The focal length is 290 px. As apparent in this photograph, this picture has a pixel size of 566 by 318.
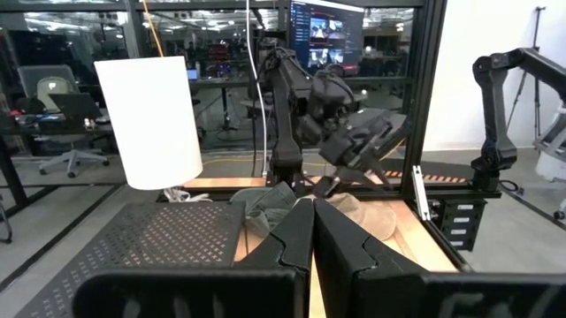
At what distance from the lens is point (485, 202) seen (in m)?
0.831

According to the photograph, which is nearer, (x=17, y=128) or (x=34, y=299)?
(x=34, y=299)

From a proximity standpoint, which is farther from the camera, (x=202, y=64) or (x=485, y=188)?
(x=202, y=64)

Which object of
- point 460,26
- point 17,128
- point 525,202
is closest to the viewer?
point 17,128

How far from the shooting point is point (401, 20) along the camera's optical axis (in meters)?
3.052

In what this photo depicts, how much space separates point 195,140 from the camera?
1.967 ft

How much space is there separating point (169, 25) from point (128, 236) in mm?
3245

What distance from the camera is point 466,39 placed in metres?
3.002

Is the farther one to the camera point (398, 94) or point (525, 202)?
point (398, 94)

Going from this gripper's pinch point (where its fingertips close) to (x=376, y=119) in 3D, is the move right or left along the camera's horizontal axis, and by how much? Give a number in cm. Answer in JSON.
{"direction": "right", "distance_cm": 14.8}

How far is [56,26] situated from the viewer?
109.68 inches

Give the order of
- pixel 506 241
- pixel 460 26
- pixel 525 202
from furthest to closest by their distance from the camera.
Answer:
pixel 460 26, pixel 525 202, pixel 506 241

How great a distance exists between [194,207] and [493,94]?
2.607 feet

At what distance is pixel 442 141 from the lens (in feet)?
11.188

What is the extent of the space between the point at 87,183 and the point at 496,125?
3223mm

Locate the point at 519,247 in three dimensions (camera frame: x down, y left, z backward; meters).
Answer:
(0.569, -1.553, -1.879)

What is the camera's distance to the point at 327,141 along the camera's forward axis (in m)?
0.492

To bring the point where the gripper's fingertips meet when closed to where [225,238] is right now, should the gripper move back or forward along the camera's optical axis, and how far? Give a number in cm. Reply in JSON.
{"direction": "forward", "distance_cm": 33.7}

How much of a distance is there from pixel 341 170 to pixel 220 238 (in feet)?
0.772

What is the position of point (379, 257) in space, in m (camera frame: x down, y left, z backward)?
(0.021, -0.020, -0.062)

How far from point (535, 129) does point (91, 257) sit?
426.2 centimetres

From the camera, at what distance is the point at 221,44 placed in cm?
318.7

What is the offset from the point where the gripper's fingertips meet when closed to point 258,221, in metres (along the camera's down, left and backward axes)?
(0.119, 0.073, -0.560)

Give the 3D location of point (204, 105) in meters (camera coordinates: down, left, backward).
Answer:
(-0.679, 0.968, -3.424)

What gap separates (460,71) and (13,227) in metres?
4.323

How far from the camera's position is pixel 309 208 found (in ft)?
0.311

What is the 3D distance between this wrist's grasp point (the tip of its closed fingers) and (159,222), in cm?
44.5
